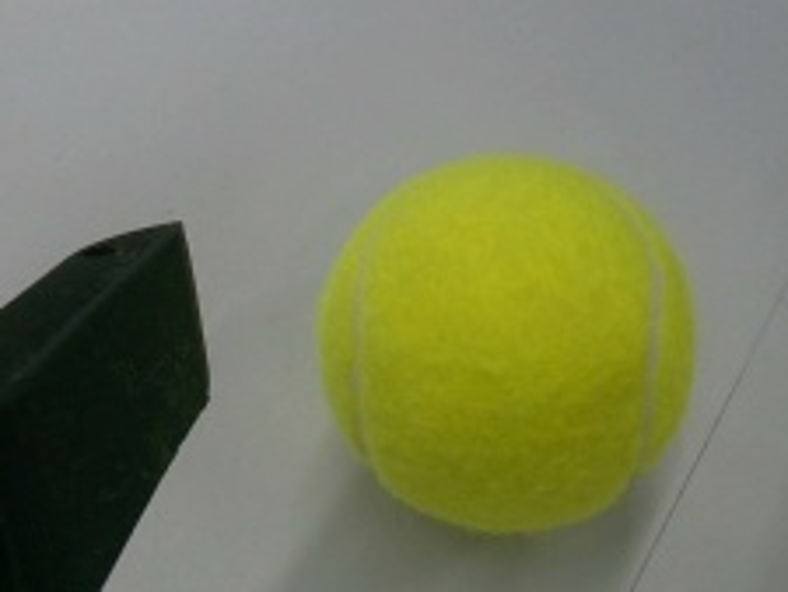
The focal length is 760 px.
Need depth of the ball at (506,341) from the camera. 10.5cm
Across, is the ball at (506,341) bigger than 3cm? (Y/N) Y
